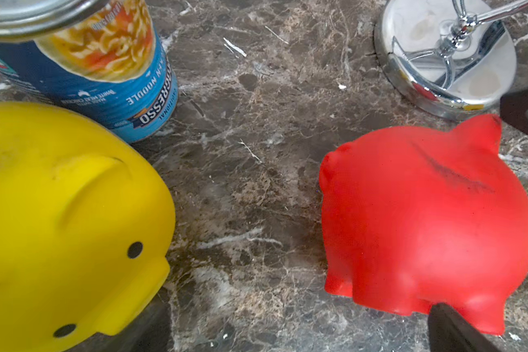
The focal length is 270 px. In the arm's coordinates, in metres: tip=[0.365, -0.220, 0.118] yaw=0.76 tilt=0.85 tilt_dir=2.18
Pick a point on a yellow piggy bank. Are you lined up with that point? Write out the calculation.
Yellow piggy bank: pixel (43, 209)
Where the gripper would land, going straight down: (271, 297)
Error right in the picture ≈ -0.091 m
Error up in the picture ≈ 0.034 m
Picture right, in the arm's axes = (cos(yaw), sin(yaw)) = (cos(0.76), sin(0.76)) = (0.725, 0.689)
Picture up, in the arm's axes = (-sin(yaw), cos(yaw)) = (-0.689, 0.725)
Move = error right * picture right + error up * picture up = -0.091 * (0.725, 0.689) + 0.034 * (-0.689, 0.725) = (-0.089, -0.038) m
New position = tip + move = (0.365, -0.220) + (-0.089, -0.038) = (0.276, -0.258) m
Length of the move = sqrt((-0.089)^2 + (-0.038)^2) = 0.097 m
Lined up (within 0.02 m)? 0.097 >= 0.02, so no
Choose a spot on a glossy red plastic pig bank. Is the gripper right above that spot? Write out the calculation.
Glossy red plastic pig bank: pixel (429, 233)
Where the gripper would land, going straight down: (271, 297)
Error right in the picture ≈ 0.058 m
Error up in the picture ≈ 0.029 m
Picture right, in the arm's axes = (cos(yaw), sin(yaw)) = (cos(0.76), sin(0.76)) = (0.725, 0.689)
Picture up, in the arm's axes = (-sin(yaw), cos(yaw)) = (-0.689, 0.725)
Move = error right * picture right + error up * picture up = 0.058 * (0.725, 0.689) + 0.029 * (-0.689, 0.725) = (0.022, 0.061) m
New position = tip + move = (0.365, -0.220) + (0.022, 0.061) = (0.387, -0.159) m
Length of the move = sqrt(0.022^2 + 0.061^2) = 0.065 m
Lined up (within 0.02 m)? 0.065 >= 0.02, so no
